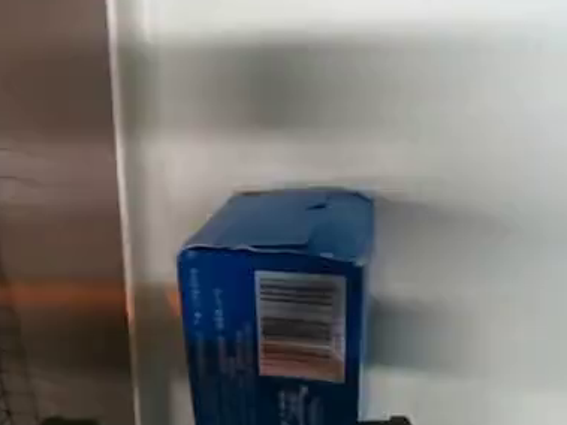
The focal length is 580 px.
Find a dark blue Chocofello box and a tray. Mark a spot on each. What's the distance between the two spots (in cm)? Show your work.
Dark blue Chocofello box: pixel (271, 274), depth ≈ 16.2 cm
Tray: pixel (504, 63), depth ≈ 18.2 cm
Difference in the image plane ≈ 9.9 cm
Depth difference = 18.2 - 16.2 = 2.0 cm
Total distance = √(difference in the image plane² + depth difference²) = √(9.9² + 2.0²) = 10.1 cm
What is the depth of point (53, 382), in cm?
28.8
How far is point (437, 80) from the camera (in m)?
0.19
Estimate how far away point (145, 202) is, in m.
0.23
